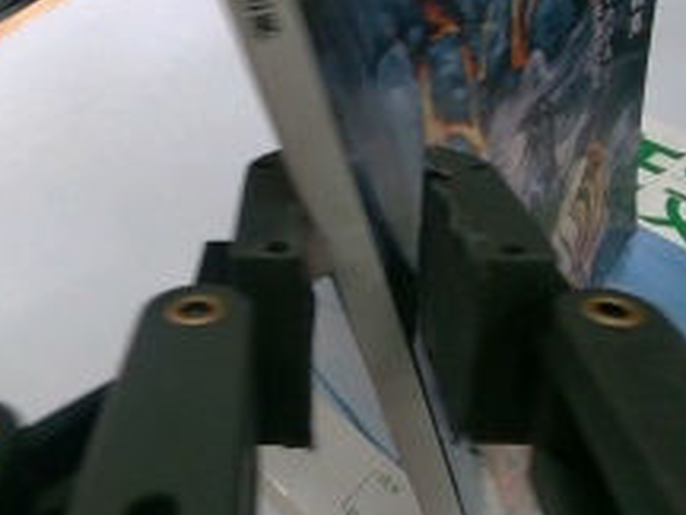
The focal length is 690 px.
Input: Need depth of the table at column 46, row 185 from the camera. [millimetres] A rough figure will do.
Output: 324
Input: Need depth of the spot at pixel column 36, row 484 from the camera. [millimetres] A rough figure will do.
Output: 65
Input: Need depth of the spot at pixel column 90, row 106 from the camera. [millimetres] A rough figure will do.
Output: 365
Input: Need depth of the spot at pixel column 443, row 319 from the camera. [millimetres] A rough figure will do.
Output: 95
